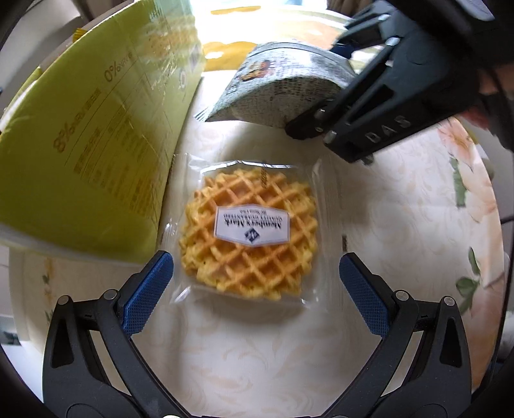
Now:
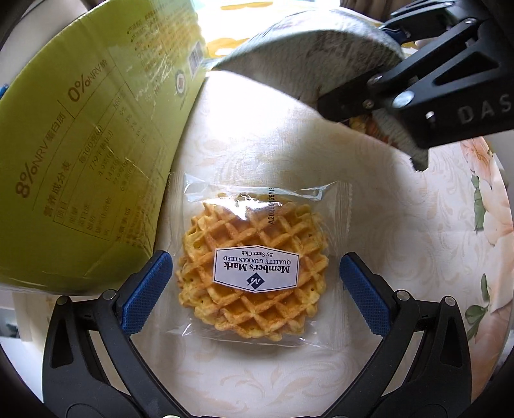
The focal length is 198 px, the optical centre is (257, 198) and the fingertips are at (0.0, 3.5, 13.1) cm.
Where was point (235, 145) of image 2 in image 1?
[231, 133]
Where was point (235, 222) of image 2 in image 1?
[234, 189]
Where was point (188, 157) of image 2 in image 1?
[189, 144]
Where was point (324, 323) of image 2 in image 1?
[319, 281]
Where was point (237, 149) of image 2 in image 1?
[234, 136]
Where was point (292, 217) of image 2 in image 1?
[283, 184]
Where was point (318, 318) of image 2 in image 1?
[313, 274]
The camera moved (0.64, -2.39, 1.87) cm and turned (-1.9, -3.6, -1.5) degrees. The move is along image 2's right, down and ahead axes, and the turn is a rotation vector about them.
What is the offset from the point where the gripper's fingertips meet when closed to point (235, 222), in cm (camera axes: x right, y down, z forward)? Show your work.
In image 1: (234, 189)
Lens distortion: small
Without the rotation = (234, 189) rotated by (1.9, 3.6, 1.5) degrees = (247, 182)
Disparity in y = 182 - 222 = -40 px
Pixels from centre = 182 - 198 = -16 px
Depth = (focal length * move down - pixels from centre * move ahead) / disparity = (198 * (-2.39) - (-16) * 1.87) / (-40) = (-473.22 - (-29.92)) / (-40) = -443.3 / (-40) = 11.1 cm
Right of the camera = (x - centre x) * depth / focal length = (235 - 257) * 11.1 / 198 = -1.2 cm
Down from the camera = (y - centre y) * depth / focal length = (222 - 198) * 11.1 / 198 = 1.3 cm
Offset = (right, down, depth) - fingertips = (-1.2, 1.3, 11.1) - (0.0, 3.5, 13.1) = (-1.2, -2.2, -2.0) cm
Would closing now pinch that exact spot? no
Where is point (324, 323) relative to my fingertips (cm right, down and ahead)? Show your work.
In image 1: (319, 281)
Lens distortion: too large to triangulate
Depth by eye ≈ 11.2 cm
Right of the camera ≈ 4.7 cm
Down from the camera ≈ 8.7 cm
Offset = (right, down, depth) - fingertips = (4.7, 8.7, 11.2) - (0.0, 3.5, 13.1) = (4.7, 5.2, -1.9) cm
Would closing now pinch that exact spot? no
